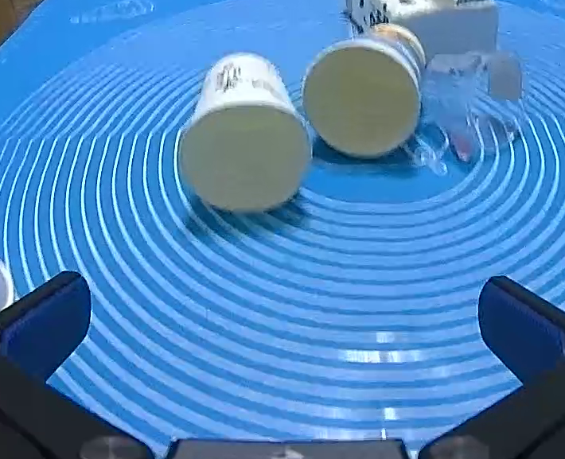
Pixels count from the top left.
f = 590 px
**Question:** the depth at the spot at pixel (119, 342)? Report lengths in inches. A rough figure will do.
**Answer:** 10 inches.

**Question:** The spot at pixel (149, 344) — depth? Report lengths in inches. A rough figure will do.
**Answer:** 10 inches.

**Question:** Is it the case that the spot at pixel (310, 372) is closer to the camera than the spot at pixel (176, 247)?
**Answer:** Yes.

